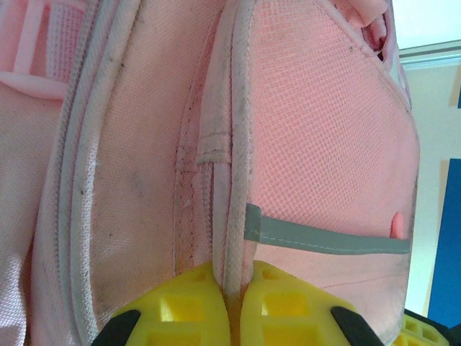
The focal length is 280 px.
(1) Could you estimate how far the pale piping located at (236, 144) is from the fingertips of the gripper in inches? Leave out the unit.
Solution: 1.7
